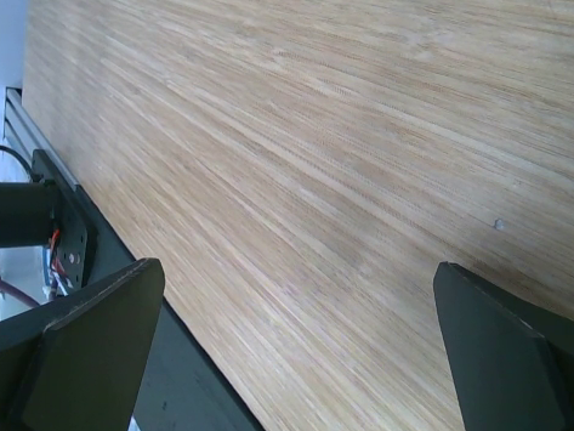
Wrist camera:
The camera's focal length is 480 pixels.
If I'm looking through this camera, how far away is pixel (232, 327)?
0.253 meters

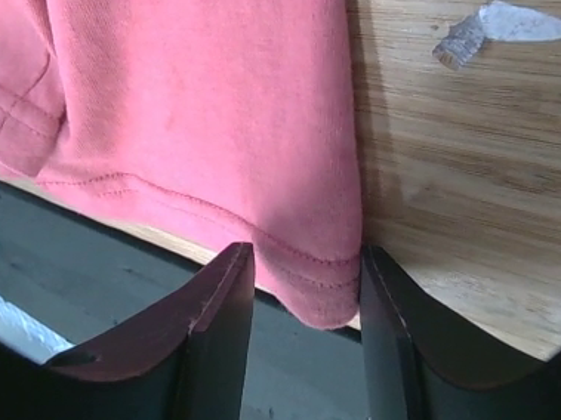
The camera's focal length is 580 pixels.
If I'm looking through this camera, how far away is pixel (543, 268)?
0.118 meters

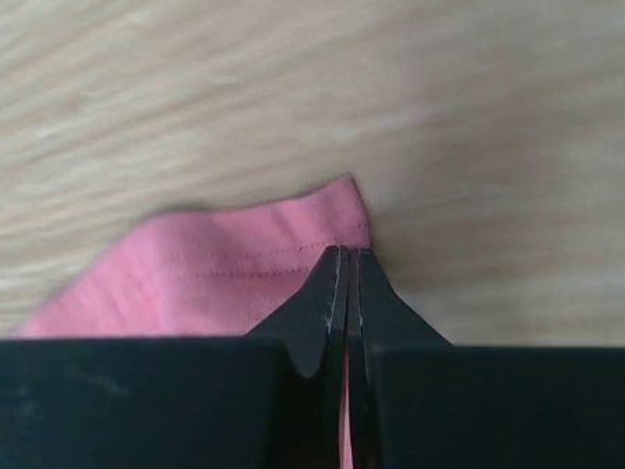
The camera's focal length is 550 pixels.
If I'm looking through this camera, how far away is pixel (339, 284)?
0.114 meters

